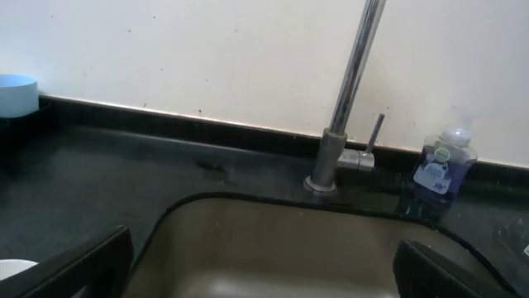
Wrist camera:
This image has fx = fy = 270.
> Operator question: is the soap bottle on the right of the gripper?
Yes.
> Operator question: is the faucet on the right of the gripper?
Yes.
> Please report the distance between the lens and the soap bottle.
42.9 centimeters.
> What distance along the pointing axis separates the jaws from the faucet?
28.5 centimeters.
